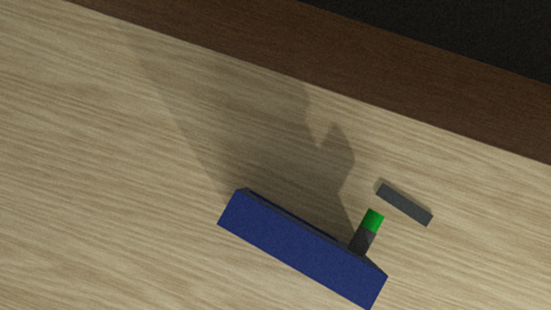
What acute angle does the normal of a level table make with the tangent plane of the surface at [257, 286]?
Around 90°.
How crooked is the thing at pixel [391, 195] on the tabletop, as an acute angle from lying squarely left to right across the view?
Around 33°.
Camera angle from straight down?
Around 3°.
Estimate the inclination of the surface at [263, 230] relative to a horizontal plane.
Around 0°.
